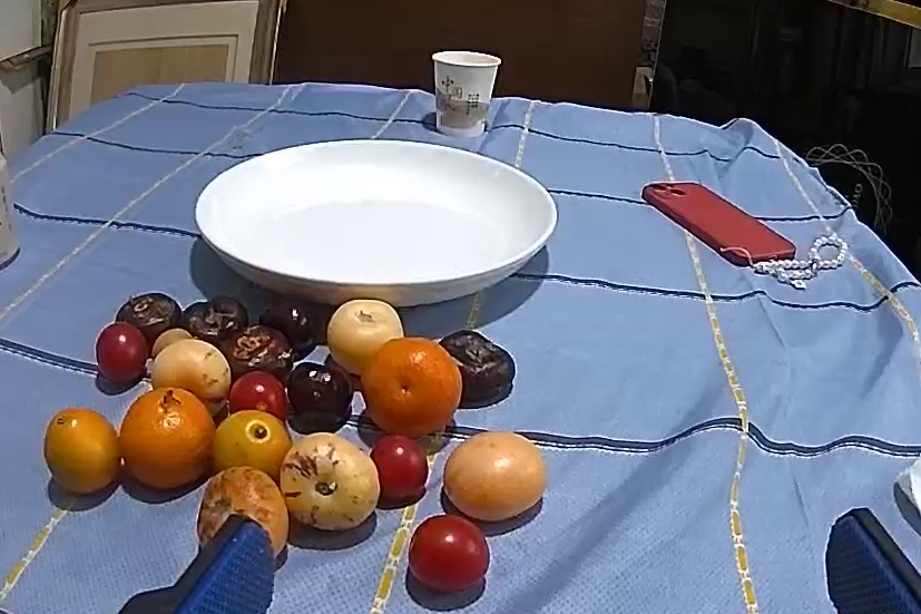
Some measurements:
- If an ultrasonic sensor beside the lens pinged both, which echo would return last: the paper cup or the red tomato at pixel (448, 553)?
= the paper cup
- Imagine walking toward the camera from a point far beyond both objects along its line of sight. Which would you reach first, the red tomato at pixel (448, 553) or the paper cup?
= the paper cup
